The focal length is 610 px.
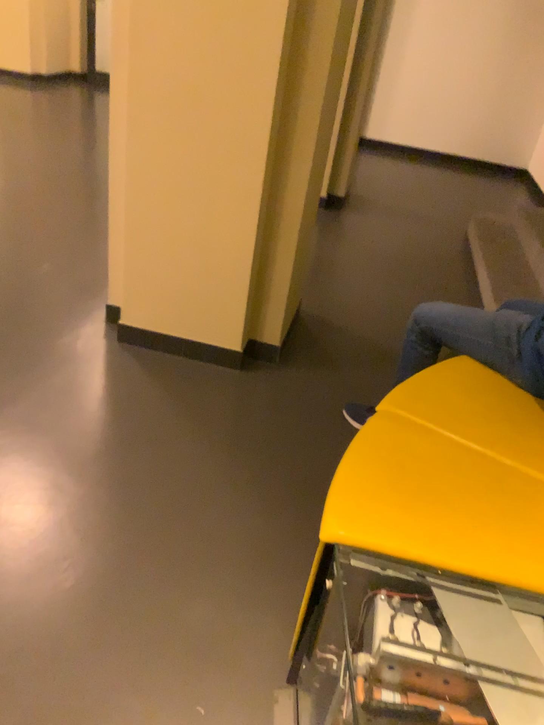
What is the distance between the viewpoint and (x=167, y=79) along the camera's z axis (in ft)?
6.81

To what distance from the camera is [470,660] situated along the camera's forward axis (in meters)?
1.04

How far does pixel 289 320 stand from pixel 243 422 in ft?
2.00

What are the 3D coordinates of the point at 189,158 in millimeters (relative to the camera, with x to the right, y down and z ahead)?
(-292, -706, 2186)

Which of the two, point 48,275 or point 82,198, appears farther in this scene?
point 82,198

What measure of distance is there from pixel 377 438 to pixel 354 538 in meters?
0.34

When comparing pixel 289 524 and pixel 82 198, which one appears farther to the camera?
pixel 82 198

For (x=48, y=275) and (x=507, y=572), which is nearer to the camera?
(x=507, y=572)

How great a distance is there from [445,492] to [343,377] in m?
1.35

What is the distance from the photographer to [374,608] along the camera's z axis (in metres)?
1.19

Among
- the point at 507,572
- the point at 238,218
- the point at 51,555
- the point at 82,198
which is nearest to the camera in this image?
the point at 507,572

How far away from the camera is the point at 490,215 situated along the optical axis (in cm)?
488

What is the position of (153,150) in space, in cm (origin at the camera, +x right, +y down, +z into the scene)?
(-43, -74, 220)

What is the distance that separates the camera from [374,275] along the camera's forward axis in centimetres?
374

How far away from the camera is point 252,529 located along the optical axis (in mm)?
1828

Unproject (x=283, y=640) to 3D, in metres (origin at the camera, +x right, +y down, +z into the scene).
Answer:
(0.03, 0.72, 1.52)

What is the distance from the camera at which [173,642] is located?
4.83 ft

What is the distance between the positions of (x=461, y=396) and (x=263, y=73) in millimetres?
1230

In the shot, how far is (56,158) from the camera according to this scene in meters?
4.52

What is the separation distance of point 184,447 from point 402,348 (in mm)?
827

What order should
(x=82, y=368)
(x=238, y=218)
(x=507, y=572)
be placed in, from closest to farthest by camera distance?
(x=507, y=572)
(x=238, y=218)
(x=82, y=368)

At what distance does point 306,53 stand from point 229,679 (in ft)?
6.20

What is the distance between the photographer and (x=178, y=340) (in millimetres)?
2582
